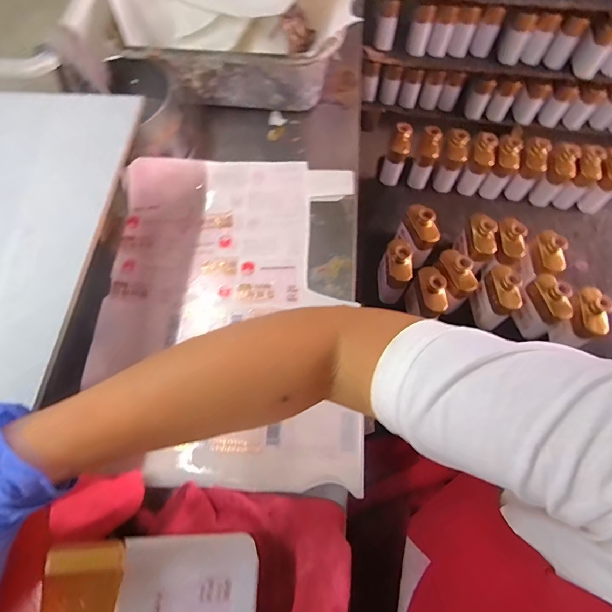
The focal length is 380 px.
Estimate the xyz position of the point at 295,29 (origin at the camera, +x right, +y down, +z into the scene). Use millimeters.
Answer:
(-13, -350, 487)

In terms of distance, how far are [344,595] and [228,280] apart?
1.058ft

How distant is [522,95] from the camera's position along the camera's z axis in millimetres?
1181

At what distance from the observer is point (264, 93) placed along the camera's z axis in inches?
21.69

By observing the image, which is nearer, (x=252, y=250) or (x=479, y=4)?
(x=252, y=250)

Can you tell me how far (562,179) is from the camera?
102.8cm

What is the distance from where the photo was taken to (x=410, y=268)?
88.4 cm

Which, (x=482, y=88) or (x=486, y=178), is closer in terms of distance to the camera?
(x=486, y=178)

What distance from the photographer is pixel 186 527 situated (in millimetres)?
326

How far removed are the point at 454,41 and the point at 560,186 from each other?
51.2 centimetres

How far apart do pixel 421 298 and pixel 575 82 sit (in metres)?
0.861

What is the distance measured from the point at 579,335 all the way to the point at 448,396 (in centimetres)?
82.5

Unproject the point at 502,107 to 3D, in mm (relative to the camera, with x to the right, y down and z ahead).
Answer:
(617, -626, 1210)

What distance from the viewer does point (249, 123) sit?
22.24 inches

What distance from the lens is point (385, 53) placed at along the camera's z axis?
113.4 cm

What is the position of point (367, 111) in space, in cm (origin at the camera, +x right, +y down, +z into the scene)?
(21.1, -66.4, 131.6)

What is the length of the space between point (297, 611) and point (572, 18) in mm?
1410

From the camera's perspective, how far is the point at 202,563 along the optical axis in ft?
0.864

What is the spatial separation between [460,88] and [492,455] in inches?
52.25

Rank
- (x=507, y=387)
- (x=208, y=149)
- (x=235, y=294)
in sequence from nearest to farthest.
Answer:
(x=507, y=387), (x=235, y=294), (x=208, y=149)

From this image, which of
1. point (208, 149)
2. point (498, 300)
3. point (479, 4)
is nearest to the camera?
point (208, 149)

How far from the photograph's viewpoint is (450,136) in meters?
1.004
